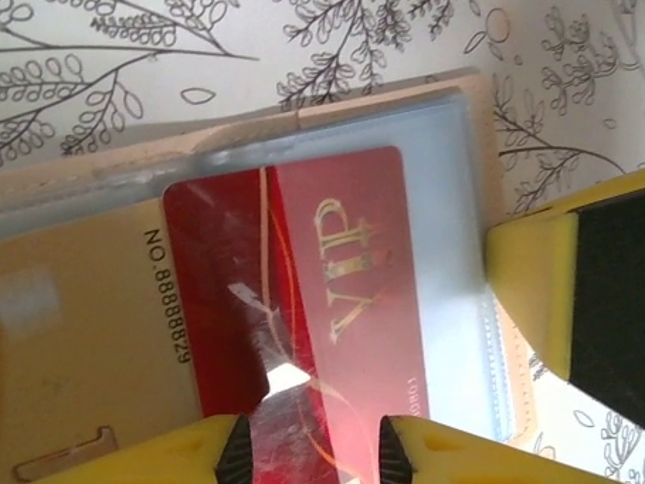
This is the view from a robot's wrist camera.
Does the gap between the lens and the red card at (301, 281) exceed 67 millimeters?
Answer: yes
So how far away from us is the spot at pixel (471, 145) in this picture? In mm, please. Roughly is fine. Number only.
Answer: 140
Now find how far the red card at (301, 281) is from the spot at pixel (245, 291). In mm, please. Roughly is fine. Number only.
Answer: 12
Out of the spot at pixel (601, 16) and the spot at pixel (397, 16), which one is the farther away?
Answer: spot at pixel (601, 16)
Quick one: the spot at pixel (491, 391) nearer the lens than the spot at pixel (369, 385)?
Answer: no
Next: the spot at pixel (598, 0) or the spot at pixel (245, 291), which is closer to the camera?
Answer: spot at pixel (245, 291)
